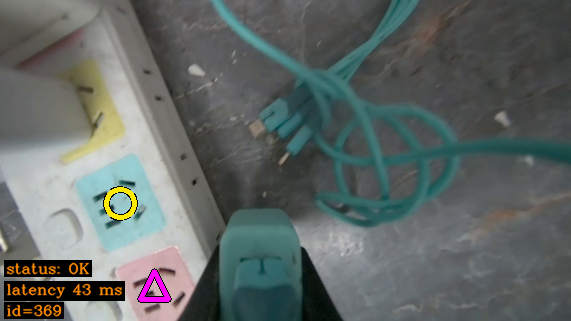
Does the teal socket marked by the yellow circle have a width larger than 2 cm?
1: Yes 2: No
1

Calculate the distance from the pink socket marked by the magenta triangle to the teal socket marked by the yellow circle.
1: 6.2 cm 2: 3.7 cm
2

